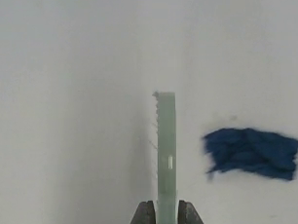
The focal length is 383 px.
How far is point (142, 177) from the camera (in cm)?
44.4
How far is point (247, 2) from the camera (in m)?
0.52
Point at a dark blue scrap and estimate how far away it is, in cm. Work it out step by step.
Position in the image: (252, 152)
Opposite edges: (204, 152), (297, 155)
Size in pixels = √((297 - 204)² + (155 - 152)²) = 93 px
True size ≈ 10.5 cm
Depth = focal length · true size / size in pixels = 383 · 10.5 / 93 = 43.2 cm
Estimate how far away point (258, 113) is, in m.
0.46
